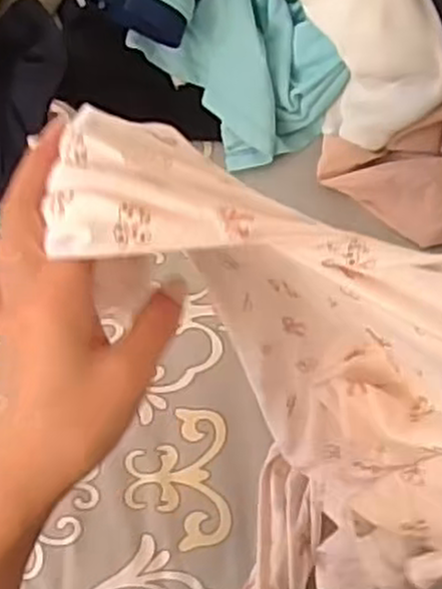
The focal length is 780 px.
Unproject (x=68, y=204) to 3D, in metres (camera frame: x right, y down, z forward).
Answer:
(-0.064, -0.038, 0.335)

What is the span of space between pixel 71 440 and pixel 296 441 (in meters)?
0.21

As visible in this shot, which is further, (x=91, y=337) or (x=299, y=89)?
(x=299, y=89)

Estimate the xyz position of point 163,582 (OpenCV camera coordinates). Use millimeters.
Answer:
(-40, 203, 538)

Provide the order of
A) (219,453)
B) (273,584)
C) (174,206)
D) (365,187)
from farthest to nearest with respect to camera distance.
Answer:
(365,187)
(219,453)
(273,584)
(174,206)

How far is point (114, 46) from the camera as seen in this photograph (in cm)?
69.9

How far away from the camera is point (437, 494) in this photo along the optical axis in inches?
15.50

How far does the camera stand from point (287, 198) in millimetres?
709

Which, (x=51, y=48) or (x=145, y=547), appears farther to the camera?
(x=51, y=48)

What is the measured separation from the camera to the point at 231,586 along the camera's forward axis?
534 mm

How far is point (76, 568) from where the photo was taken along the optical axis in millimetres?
542

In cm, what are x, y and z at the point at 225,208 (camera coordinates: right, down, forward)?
(0.2, -3.5, 32.5)

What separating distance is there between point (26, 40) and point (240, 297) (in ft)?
1.27

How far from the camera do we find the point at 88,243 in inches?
12.86

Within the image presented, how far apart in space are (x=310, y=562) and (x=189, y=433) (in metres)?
0.13

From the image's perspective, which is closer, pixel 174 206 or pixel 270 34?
pixel 174 206

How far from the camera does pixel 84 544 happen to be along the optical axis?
54.9 centimetres

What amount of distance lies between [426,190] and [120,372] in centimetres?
40.4

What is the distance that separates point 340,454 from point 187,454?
0.458 feet

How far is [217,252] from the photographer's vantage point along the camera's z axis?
41.1 cm

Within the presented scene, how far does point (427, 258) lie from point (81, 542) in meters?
0.35

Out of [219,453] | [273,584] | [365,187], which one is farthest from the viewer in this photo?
[365,187]

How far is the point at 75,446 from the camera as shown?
31.7 centimetres
